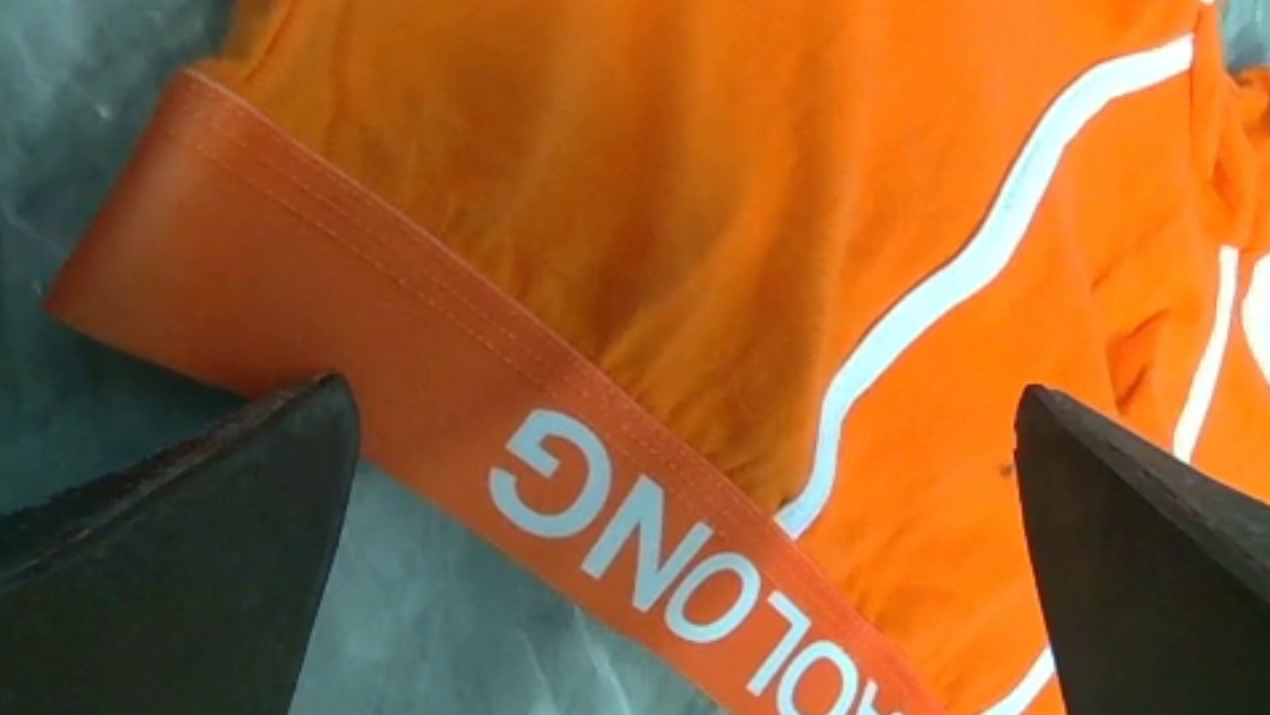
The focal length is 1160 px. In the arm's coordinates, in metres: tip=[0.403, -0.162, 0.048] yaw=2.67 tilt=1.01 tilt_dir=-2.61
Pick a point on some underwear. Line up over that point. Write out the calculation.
Underwear: pixel (719, 140)
Going straight down, the gripper lands at: (571, 380)
Error right in the picture ≈ 0.026 m
Error up in the picture ≈ 0.036 m
Picture right, in the arm's axes = (cos(yaw), sin(yaw)) = (cos(2.67), sin(2.67)) = (-0.891, 0.454)
Picture up, in the arm's axes = (-sin(yaw), cos(yaw)) = (-0.454, -0.891)
Move = error right * picture right + error up * picture up = 0.026 * (-0.891, 0.454) + 0.036 * (-0.454, -0.891) = (-0.040, -0.020) m
Goal = tip + move = (0.403, -0.162) + (-0.040, -0.020) = (0.363, -0.182) m
Length of the move = sqrt((-0.040)^2 + (-0.020)^2) = 0.045 m
Already lined up (within 0.02 m)? 0.045 >= 0.02, so no
